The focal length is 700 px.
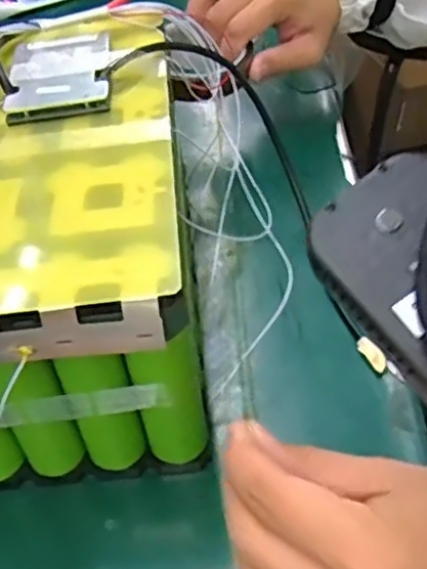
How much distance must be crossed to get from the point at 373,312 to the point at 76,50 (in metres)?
0.291

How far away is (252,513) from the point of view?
0.929ft

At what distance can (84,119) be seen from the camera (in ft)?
1.249

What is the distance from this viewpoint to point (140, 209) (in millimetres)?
327

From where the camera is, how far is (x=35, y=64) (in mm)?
407

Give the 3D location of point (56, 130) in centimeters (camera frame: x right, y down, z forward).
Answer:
(-8.7, -8.6, 37.8)

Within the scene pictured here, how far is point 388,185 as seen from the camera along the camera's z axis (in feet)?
0.706

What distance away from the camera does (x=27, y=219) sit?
0.326m

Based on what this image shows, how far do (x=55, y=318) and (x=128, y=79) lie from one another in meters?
0.172

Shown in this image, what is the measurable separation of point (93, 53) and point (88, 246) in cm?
16.0

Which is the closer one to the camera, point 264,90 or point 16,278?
point 16,278

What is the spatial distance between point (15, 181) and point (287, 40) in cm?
31.0

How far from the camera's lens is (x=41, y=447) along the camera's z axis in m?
0.374

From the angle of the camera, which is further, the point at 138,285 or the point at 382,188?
the point at 138,285

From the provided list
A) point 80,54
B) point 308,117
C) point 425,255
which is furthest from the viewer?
point 308,117

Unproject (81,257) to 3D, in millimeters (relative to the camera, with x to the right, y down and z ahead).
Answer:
(-59, -12, 306)

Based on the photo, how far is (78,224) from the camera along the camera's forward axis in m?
0.323

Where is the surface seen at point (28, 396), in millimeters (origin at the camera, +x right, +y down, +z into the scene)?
(-91, 55, 341)

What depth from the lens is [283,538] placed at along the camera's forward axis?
0.272 metres

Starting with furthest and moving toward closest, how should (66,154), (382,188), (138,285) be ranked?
1. (66,154)
2. (138,285)
3. (382,188)

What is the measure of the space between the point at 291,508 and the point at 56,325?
0.118 meters

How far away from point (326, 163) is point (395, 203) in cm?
36.0
